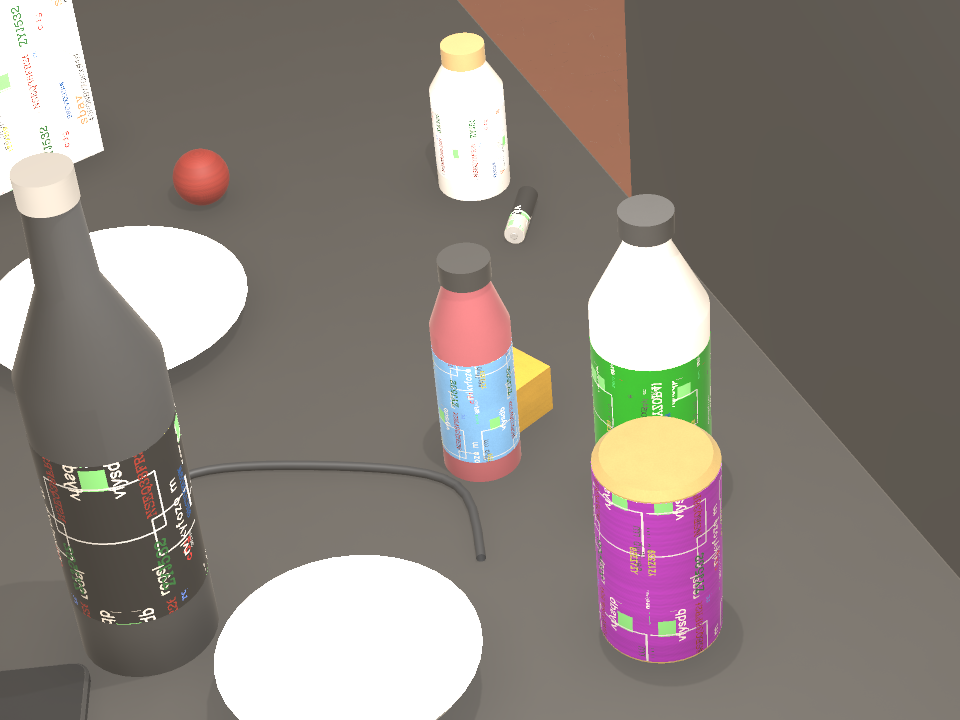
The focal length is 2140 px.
Is the can more than 0.1 m wide, edge to edge? Reply YES or NO.
Answer: NO.
Is the bottle at (106, 444) more than 0.1 m wide, edge to edge? Reply YES or NO.
Answer: NO.
What's the spatial distance between the can at (658, 538) and the bowl at (349, 644)? (Unit: meters)
Answer: About 0.192 m.
From the camera, how far is the bowl at (349, 644)? (Unit: meters)
Answer: About 1.158 m.
What's your best estimate of how long the can is? (Unit: meters)
Answer: About 0.132 m.
What's the distance to the bottle at (106, 444) from the camera position? (Unit: meters)
Answer: About 1.057 m.
